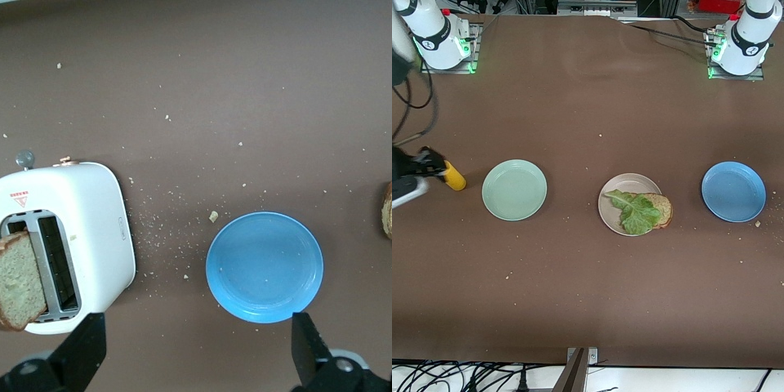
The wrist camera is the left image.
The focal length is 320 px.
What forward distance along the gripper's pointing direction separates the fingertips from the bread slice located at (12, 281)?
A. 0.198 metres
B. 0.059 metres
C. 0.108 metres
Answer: A. 0.198 metres
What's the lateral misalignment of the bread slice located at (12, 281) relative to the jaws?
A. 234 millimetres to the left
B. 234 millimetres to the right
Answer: A. 234 millimetres to the left
